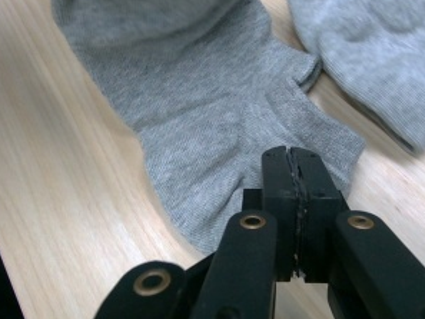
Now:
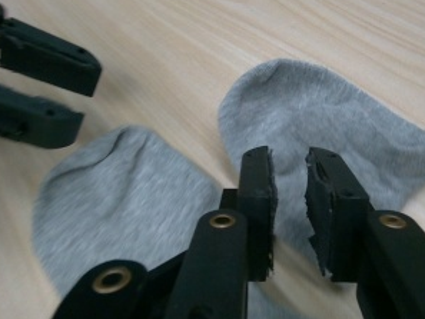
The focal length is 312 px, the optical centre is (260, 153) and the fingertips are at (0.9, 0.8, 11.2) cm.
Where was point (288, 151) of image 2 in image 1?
[361, 16]
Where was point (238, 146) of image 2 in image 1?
[305, 15]
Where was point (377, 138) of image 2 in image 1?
out of view
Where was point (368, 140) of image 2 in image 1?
out of view
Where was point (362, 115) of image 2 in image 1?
out of view
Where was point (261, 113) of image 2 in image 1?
out of view
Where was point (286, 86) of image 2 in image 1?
out of view
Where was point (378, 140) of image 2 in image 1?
out of view
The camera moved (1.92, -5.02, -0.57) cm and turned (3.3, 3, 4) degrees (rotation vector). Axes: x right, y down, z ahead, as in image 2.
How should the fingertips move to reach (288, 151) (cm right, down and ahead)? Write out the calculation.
Match in image 1: (361, 16)
Lens distortion: small
Without the rotation = (361, 16) rotated by (-3.3, -3, -4) degrees = (332, 33)
Parallax in y = 33 − 151 = -118 px
Pixels from centre = 33 − 153 = -120 px
Depth = (focal length × move down − pixels from centre × move ahead) / parallax = (312 × (-5.02) − (-120) × (-0.57)) / (-118) = (-1566.24 − 68.4) / (-118) = -1634.64 / (-118) = 13.9 cm
Right of the camera = (x − centre x) × depth / focal length = (288 − 260) × 13.9 / 312 = 1.2 cm
Down from the camera = (y − centre y) × depth / focal length = (151 − 153) × 13.9 / 312 = -0.1 cm
From the fingertips = (right, down, depth) − fingertips = (1.2, -0.1, 13.9) − (0.9, 0.8, 11.2) = (0.3, -0.9, 2.7) cm
Between the fingers? no
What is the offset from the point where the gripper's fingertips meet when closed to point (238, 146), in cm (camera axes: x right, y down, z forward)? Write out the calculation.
Match in image 1: (305, 15)
Lens distortion: small
Without the rotation = (305, 15) rotated by (-3.3, -3, -4) degrees = (279, 34)
Parallax in y = 34 − 146 = -112 px
Pixels from centre = 34 − 153 = -119 px
Depth = (focal length × move down − pixels from centre × move ahead) / parallax = (312 × (-5.02) − (-119) × (-0.57)) / (-112) = (-1566.24 − 67.83) / (-112) = -1634.07 / (-112) = 14.6 cm
Right of the camera = (x − centre x) × depth / focal length = (238 − 260) × 14.6 / 312 = -1.0 cm
Down from the camera = (y − centre y) × depth / focal length = (146 − 153) × 14.6 / 312 = -0.3 cm
From the fingertips = (right, down, depth) − fingertips = (-1.0, -0.3, 14.6) − (0.9, 0.8, 11.2) = (-1.9, -1.1, 3.4) cm
Between the fingers? no
